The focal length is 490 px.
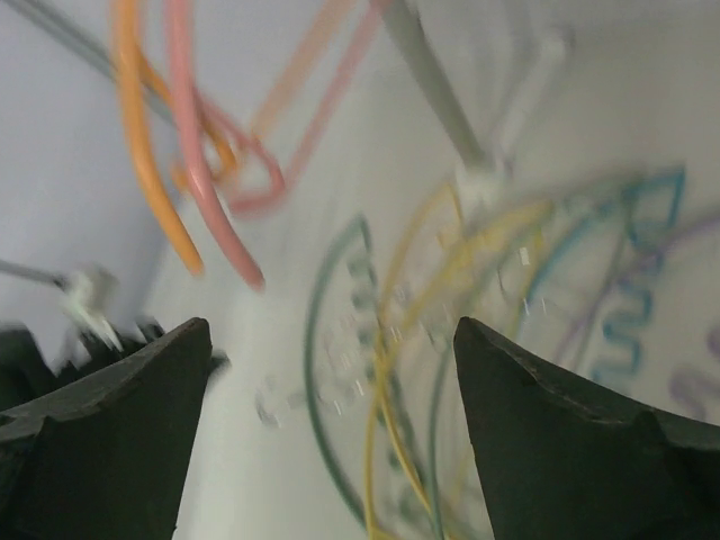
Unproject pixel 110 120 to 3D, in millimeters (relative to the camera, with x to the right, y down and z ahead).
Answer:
(-450, -269, 851)

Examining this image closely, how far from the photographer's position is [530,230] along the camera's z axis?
517mm

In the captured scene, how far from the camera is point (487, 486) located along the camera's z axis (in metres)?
0.121

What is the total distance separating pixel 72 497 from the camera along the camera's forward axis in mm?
69

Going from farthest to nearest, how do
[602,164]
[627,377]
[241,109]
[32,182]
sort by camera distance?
[241,109]
[32,182]
[602,164]
[627,377]

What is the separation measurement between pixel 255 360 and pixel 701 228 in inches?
20.57

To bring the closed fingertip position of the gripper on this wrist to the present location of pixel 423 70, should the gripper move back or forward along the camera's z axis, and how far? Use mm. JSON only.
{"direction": "forward", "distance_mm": 255}

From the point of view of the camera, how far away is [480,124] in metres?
0.608

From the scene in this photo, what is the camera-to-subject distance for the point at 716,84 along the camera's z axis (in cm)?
48.0

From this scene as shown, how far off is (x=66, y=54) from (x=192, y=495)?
72.8 centimetres

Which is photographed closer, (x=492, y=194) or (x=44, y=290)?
(x=492, y=194)

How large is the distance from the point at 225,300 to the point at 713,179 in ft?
2.015

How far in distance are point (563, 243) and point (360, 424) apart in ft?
0.950

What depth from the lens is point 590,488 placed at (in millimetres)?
73

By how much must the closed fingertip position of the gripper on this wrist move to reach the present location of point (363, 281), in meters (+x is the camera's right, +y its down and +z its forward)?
(0.013, -0.002, 0.464)

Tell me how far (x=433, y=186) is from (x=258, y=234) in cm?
29.4

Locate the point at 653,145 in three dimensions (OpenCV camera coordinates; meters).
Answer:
(0.289, -0.123, 0.489)

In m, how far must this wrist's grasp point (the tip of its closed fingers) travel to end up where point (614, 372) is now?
0.374

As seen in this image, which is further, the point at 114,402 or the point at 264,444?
the point at 264,444

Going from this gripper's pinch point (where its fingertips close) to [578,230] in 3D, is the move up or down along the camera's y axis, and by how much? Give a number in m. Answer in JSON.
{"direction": "up", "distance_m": 0.057}

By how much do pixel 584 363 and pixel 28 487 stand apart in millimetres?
465

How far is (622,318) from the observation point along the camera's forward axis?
0.446m

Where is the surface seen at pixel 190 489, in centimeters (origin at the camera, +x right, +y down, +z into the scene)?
(-22.7, 29.5, 63.7)

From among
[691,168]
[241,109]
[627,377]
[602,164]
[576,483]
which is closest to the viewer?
[576,483]

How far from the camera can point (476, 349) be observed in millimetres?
128

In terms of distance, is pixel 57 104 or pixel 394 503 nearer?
pixel 394 503

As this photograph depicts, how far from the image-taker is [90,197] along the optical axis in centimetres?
82.9
